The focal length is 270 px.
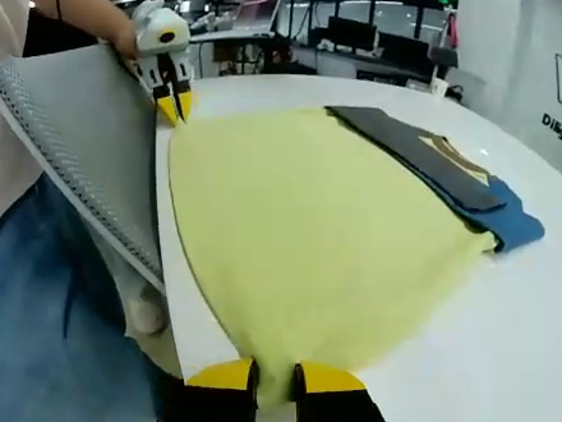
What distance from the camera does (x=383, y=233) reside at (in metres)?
0.195

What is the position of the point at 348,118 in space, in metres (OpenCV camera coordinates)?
(0.102, -0.143, 0.389)

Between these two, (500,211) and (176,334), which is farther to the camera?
(500,211)

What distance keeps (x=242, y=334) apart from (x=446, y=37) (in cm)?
298.9

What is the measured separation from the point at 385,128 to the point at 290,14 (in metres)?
6.588

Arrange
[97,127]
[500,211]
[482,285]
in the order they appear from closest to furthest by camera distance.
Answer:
[482,285] < [97,127] < [500,211]

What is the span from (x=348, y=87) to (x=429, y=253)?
61.7 centimetres

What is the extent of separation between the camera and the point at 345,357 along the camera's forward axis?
0.388ft

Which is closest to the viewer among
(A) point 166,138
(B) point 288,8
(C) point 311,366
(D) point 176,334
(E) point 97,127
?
(C) point 311,366

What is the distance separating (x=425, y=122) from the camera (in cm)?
50.7

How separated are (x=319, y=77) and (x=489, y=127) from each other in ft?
2.076

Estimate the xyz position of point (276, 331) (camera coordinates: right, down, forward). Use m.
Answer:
(-0.002, 0.061, 0.127)

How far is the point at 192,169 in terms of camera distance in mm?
252

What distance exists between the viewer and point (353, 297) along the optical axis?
5.80 inches

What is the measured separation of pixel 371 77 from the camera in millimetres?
2153

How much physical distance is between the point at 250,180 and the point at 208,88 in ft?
1.339

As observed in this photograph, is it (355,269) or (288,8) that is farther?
(288,8)

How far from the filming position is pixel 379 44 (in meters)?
3.266

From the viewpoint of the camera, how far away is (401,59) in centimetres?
299.1

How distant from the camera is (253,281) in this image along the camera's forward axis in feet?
0.499

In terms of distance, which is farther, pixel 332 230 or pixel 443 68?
pixel 443 68

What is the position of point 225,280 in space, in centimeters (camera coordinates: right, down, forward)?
(-3.2, 4.0, 15.2)

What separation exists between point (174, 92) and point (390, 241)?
341 mm
